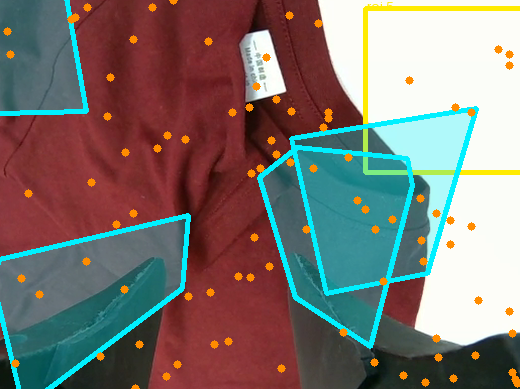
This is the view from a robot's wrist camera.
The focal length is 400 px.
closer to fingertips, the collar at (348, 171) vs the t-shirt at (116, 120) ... the collar
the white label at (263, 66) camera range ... 19.1 centimeters
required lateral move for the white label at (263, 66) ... right
